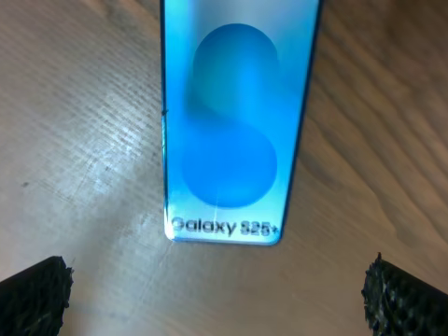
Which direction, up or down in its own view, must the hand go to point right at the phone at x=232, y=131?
up

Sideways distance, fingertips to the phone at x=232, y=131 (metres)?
0.008 meters to the right

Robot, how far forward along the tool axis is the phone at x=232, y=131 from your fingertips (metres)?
0.087 meters

